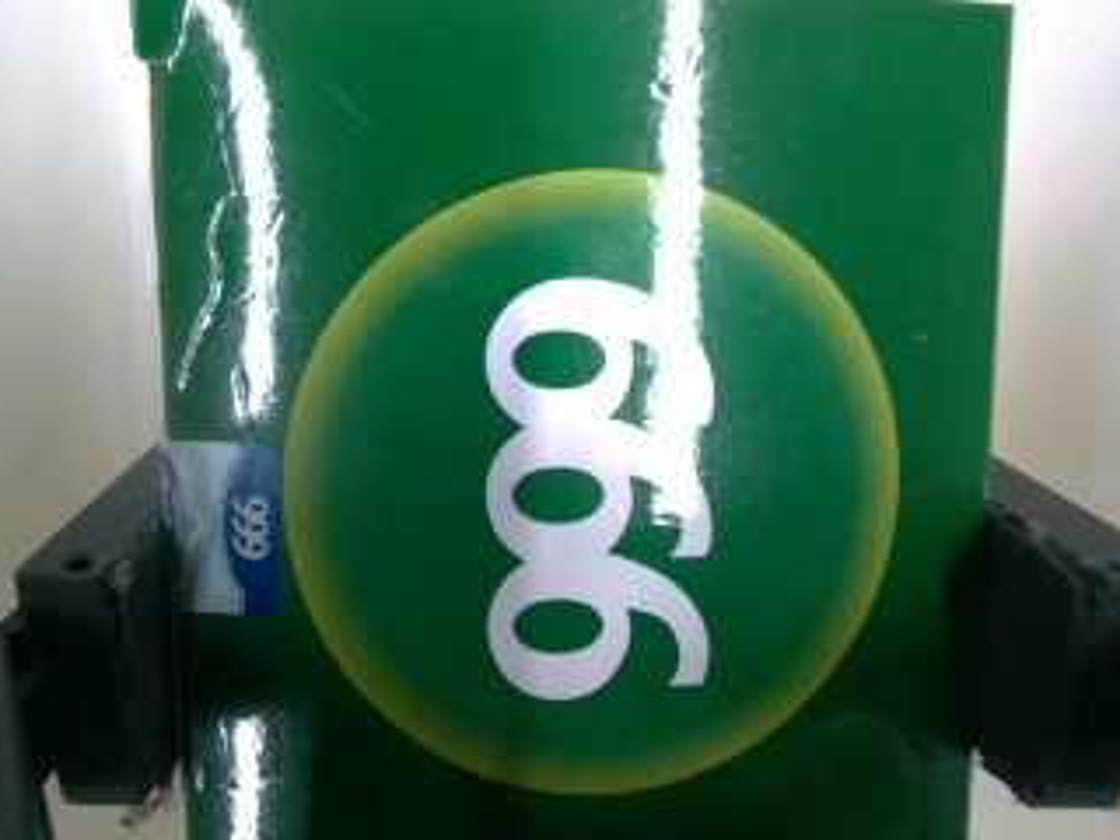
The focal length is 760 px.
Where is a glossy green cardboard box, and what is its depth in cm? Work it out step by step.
Pixel: (579, 236)
Opposite edges: (171, 416), (986, 420)
Apparent size = sqrt((986 - 171)^2 + (420 - 416)^2) = 815 px
True size ≈ 7.7 cm
Depth = focal length * true size / apparent size = 760 * 7.7 / 815 = 7.2 cm
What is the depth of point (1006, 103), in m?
0.069
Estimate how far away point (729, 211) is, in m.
0.069
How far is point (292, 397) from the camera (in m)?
0.070
